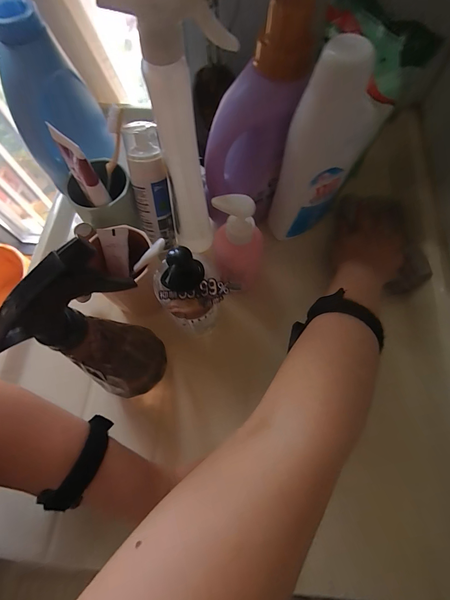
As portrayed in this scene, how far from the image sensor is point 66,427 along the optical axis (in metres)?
0.265

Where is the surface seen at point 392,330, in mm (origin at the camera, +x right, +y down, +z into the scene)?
(238, 43, 411)

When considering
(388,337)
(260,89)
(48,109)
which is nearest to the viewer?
(260,89)

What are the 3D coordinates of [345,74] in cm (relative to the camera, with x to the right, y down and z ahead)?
(9.7, -18.1, 23.4)

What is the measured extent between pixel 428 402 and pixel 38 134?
588mm

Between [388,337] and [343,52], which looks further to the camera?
[388,337]

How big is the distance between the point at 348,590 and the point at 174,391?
28.3 centimetres

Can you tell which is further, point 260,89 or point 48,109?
point 48,109

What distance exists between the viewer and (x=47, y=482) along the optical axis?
255 millimetres

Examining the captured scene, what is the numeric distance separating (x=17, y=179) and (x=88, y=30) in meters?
0.896

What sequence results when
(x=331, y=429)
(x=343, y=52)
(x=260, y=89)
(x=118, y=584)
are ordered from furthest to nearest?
(x=260, y=89) → (x=343, y=52) → (x=331, y=429) → (x=118, y=584)

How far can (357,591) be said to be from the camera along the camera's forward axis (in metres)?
0.311

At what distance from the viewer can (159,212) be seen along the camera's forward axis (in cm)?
38.0

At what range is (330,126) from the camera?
0.274 m

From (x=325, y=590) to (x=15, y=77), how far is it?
630 millimetres

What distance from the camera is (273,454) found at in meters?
0.169

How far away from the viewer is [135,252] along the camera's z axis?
354mm

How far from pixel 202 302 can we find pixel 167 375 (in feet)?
0.470

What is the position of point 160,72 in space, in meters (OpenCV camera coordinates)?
(-0.049, -0.172, 0.219)

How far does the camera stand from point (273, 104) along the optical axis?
287 mm

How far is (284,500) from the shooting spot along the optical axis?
151 millimetres

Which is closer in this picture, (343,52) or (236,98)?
(343,52)

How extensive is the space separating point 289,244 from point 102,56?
0.417 metres
